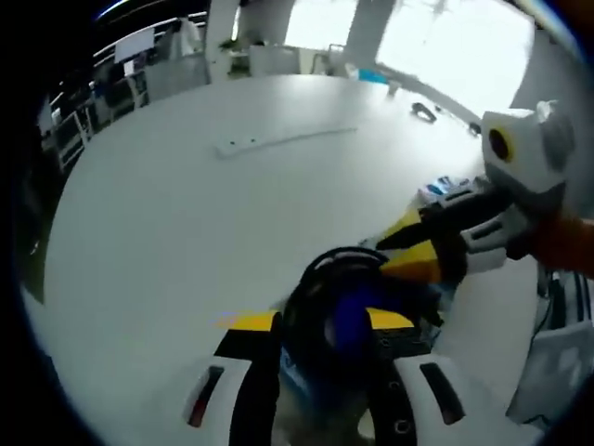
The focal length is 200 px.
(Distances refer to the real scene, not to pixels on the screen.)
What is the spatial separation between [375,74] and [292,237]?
70.65 inches

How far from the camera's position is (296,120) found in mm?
369

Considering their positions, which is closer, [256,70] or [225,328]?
[225,328]

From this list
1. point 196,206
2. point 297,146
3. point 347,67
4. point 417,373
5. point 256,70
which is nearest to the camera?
point 417,373

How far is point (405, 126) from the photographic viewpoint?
0.492 meters

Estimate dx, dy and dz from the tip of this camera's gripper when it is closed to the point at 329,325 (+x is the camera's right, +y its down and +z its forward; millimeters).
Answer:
(13, 18, 4)

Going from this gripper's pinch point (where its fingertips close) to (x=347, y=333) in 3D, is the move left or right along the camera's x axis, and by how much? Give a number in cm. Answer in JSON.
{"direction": "right", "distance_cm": 2.6}

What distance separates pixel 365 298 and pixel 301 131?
1.032 feet

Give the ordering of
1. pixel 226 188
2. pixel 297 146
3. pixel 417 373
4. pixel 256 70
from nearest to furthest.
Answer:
pixel 417 373 < pixel 226 188 < pixel 297 146 < pixel 256 70

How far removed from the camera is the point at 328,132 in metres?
0.355

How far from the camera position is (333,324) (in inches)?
5.08

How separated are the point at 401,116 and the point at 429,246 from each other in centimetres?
63.7

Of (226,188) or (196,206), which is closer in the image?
(196,206)

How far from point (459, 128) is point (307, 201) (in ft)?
4.009

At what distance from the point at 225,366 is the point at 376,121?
56.7 cm

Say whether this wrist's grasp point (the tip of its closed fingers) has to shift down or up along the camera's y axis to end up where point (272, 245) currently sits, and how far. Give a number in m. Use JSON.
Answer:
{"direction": "up", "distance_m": 0.034}

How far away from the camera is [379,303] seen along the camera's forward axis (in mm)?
143

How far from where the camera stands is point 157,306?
0.127m

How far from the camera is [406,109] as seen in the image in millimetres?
672

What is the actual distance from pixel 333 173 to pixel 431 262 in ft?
0.638

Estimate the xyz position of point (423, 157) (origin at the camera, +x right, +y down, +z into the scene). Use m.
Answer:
(0.248, -0.163, 0.381)

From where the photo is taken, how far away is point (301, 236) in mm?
201

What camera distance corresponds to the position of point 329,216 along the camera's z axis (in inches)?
8.79

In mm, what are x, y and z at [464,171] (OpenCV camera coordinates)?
(410, -158, 411)

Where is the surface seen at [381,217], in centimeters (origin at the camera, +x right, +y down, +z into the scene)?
(8.3, -1.4, 23.7)

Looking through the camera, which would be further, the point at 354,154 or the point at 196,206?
the point at 354,154

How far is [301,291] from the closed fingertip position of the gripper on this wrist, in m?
0.018
